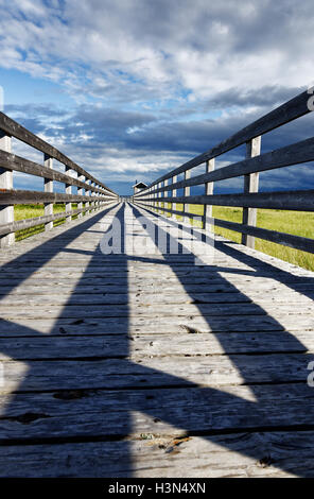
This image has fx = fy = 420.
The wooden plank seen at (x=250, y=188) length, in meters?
0.98 m
